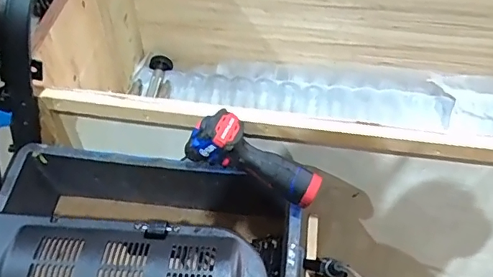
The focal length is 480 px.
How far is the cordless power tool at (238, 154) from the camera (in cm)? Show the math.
Edges: (193, 129), (322, 182)
True size parallel to the image plane ≈ 21.4 cm
Size in pixels = √((322 − 193)² + (182 − 129)²) = 139 px
Depth = focal length × true size ÷ size in pixels = 480 × 21.4 ÷ 139 = 73.9 cm
